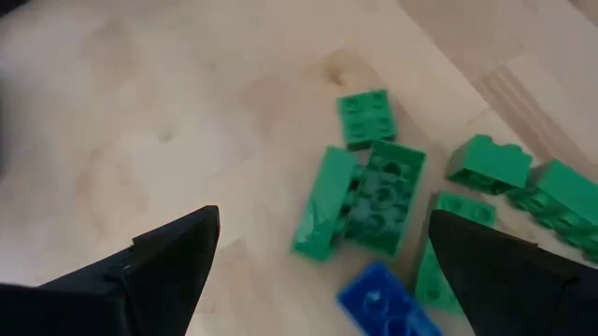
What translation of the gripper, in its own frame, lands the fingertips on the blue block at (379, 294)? Right by 1.3 inches / down by 2.6 inches / forward by 1.4 inches.
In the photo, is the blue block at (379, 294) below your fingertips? Yes.
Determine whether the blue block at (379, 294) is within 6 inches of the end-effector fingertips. Yes.
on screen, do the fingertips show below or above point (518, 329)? Above.
